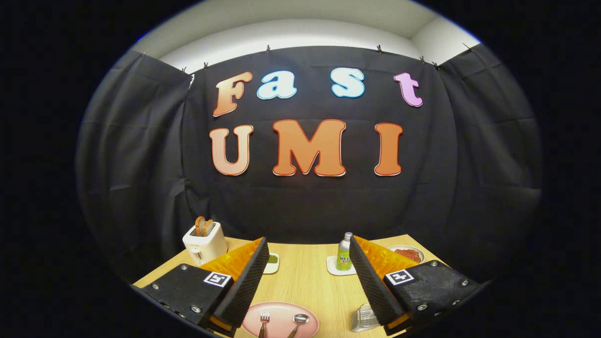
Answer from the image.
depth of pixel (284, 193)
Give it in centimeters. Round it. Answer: Looking through the camera, pixel (284, 193) is about 81 centimeters away.
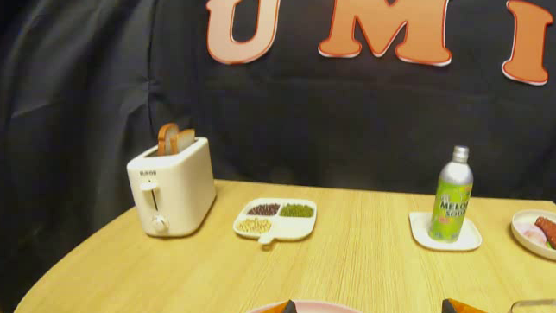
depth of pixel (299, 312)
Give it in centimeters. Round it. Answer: Looking through the camera, pixel (299, 312) is about 28 centimeters away.
